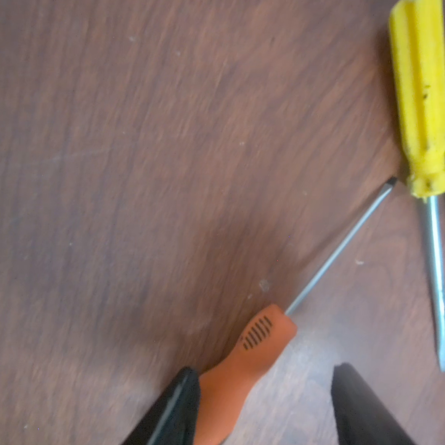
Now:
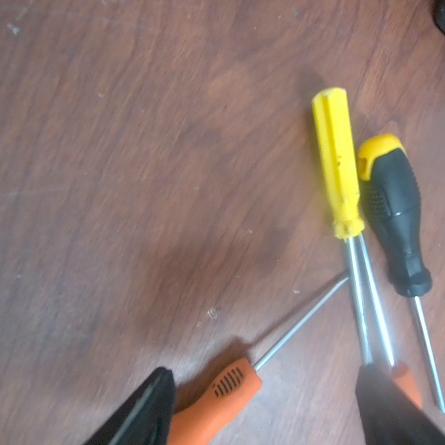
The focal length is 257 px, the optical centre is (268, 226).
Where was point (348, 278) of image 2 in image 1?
[425, 246]
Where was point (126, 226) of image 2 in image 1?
[169, 189]
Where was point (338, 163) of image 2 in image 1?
[424, 96]
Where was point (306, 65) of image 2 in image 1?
out of view
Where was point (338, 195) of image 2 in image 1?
[421, 140]
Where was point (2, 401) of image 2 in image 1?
[69, 362]
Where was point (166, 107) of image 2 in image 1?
[203, 46]
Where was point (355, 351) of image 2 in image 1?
[429, 332]
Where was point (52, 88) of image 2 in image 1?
[81, 35]
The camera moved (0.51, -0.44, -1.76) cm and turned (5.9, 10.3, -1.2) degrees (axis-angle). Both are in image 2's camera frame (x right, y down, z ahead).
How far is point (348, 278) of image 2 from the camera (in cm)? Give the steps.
In image 1: (425, 246)
Lens distortion: small
Without the rotation = (425, 246) rotated by (-5.9, -10.3, 1.2) degrees = (368, 273)
Shift in x = 368 - 348 = 20 px
Pixels from centre = 368 - 268 = 100 px
Depth = (focal length * move right - pixels from centre * move ahead) / shift = (257 * 0.51 - 100 * (-1.76)) / 20 = (131.07 - (-176)) / 20 = 307.07 / 20 = 15.4 cm
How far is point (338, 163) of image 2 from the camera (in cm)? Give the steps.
In image 1: (424, 96)
Lens distortion: small, but non-square pixels can throw off triangulation
Depth: about 12.5 cm
